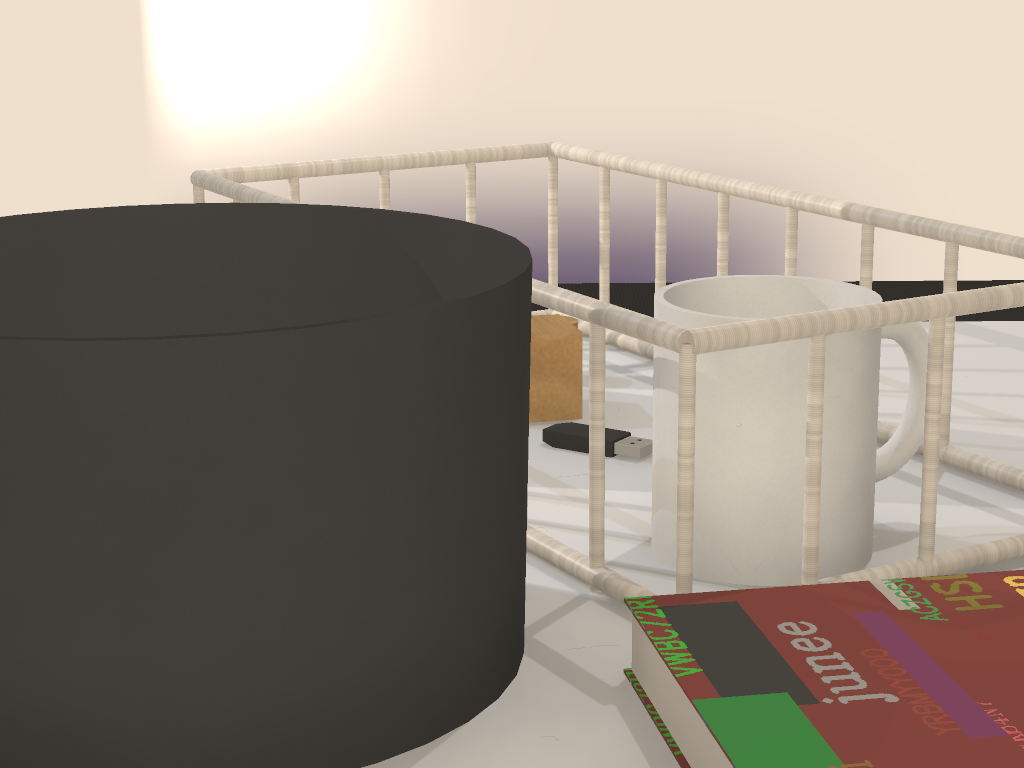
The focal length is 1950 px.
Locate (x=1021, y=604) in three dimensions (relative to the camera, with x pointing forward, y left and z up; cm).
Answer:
(53.4, -14.0, -6.0)

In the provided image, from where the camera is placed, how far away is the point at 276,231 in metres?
0.631

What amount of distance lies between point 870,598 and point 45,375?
23.5 cm

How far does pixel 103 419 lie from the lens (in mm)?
445

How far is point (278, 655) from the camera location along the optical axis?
469 mm

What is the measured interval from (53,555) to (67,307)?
0.185 m

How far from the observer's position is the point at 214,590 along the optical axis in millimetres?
460

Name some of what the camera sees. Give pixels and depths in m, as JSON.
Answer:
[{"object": "plug", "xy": [579, 440], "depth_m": 0.758}]

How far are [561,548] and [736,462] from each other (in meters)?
0.064

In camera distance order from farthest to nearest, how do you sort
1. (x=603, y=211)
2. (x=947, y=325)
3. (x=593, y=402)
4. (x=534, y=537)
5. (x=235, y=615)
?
(x=603, y=211), (x=947, y=325), (x=534, y=537), (x=593, y=402), (x=235, y=615)

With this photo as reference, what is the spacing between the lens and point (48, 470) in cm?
44.9

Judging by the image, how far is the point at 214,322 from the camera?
63.9 cm

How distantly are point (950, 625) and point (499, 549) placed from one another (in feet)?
0.400

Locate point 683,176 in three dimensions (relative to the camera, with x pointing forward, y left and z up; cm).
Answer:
(85.8, -7.6, 9.1)

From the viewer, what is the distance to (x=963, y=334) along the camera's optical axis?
0.954m

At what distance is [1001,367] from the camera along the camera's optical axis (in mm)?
888

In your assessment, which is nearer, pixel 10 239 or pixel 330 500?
pixel 330 500

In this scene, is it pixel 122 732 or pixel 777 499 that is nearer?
pixel 122 732
